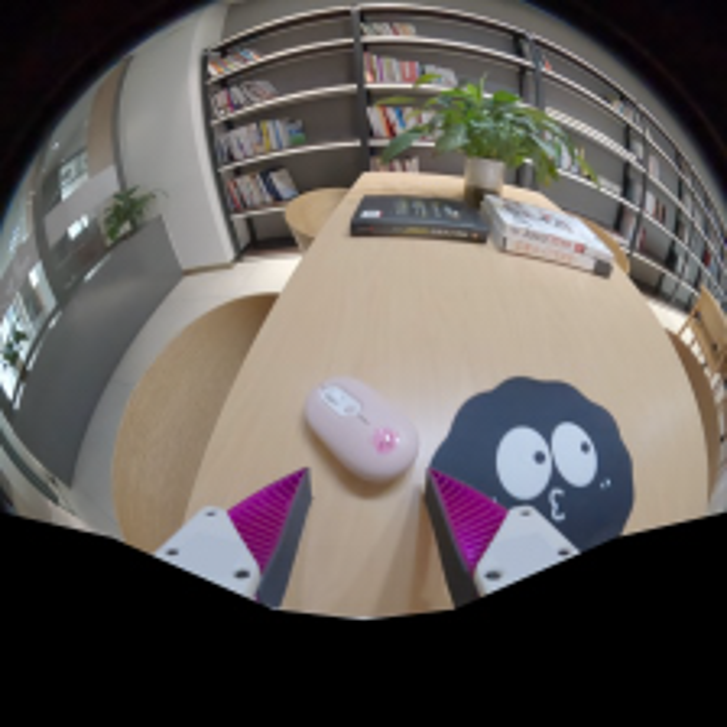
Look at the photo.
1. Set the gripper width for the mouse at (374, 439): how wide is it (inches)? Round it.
2
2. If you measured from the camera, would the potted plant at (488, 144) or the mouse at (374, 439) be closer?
mouse
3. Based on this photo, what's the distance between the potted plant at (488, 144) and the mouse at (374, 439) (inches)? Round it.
23
